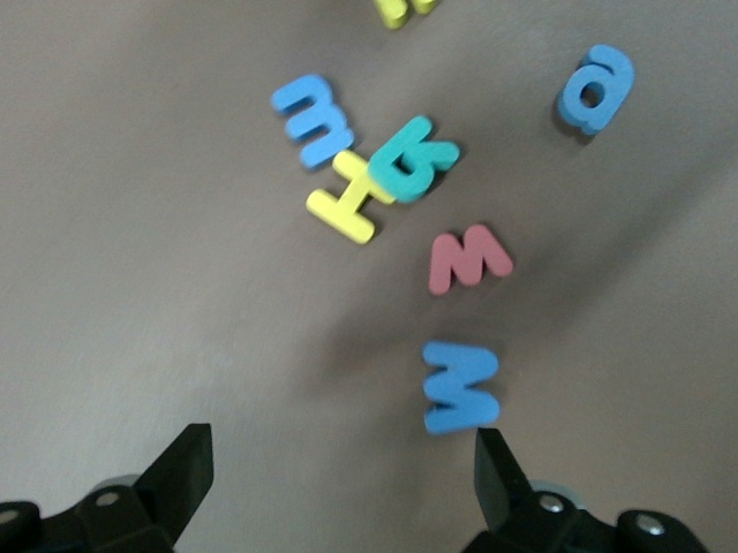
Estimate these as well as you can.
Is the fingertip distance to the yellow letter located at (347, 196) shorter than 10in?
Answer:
Yes
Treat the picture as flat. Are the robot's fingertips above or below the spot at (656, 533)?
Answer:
Above
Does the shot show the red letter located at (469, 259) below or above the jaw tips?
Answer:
Above
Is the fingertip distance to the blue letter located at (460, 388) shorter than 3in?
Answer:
Yes
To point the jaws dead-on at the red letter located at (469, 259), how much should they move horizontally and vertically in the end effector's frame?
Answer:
2.0in to the right; 2.7in up
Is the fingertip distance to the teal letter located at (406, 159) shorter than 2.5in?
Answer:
No
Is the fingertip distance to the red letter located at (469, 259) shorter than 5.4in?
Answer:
Yes
